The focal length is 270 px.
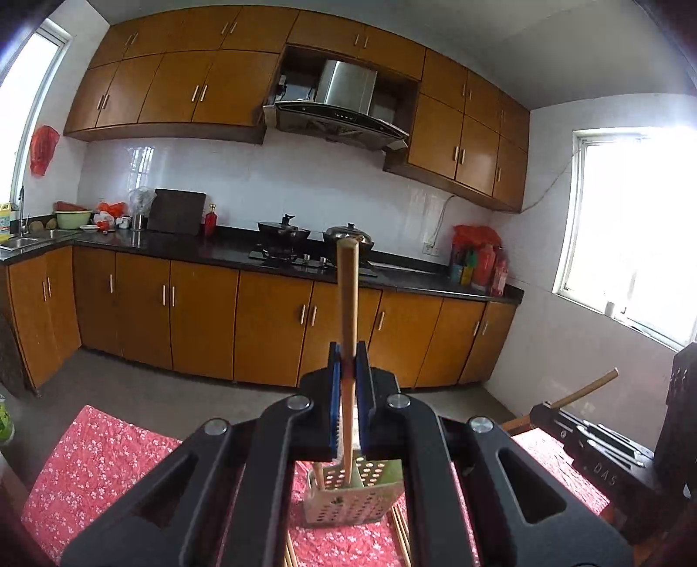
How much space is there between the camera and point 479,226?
6.698 ft

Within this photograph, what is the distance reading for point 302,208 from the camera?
1765 mm

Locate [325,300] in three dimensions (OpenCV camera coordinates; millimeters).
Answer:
(-115, 79, 1382)

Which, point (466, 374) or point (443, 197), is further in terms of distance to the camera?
point (443, 197)

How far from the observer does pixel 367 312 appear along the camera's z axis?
1460 millimetres

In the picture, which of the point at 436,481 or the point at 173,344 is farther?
the point at 173,344

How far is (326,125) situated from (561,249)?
1.759 metres

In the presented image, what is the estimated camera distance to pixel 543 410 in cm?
14.6

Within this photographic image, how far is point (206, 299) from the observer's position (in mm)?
1226

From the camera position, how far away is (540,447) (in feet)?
1.587

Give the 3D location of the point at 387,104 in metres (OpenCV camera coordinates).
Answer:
(0.301, -1.373, 1.688)

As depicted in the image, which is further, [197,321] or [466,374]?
[466,374]

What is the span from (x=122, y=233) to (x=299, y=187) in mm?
1253

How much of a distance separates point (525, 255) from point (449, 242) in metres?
0.655

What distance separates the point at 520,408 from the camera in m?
1.532

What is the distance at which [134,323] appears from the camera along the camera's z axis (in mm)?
1143

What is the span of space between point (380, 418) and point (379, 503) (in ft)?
1.069

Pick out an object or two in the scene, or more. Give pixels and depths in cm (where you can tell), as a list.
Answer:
- red floral tablecloth (87, 471)
- wooden chopstick (347, 297): 9.4 cm
- perforated metal utensil holder (349, 497): 24.8 cm
- dark counter (196, 249): 128.4 cm
